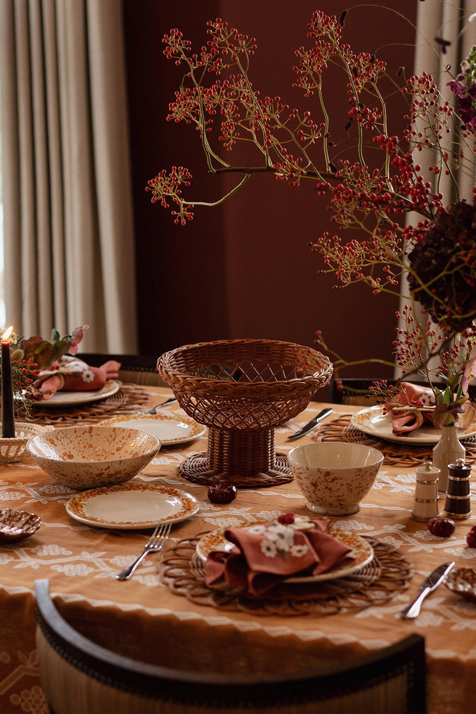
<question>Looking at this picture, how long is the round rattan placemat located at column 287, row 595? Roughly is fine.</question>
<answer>0.3m.</answer>
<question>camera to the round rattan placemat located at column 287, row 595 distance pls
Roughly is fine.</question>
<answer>1.6m.</answer>
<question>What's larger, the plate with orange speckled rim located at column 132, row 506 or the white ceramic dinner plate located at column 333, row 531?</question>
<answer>The white ceramic dinner plate.</answer>
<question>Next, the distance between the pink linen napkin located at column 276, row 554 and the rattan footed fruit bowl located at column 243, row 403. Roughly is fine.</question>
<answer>0.4m.</answer>
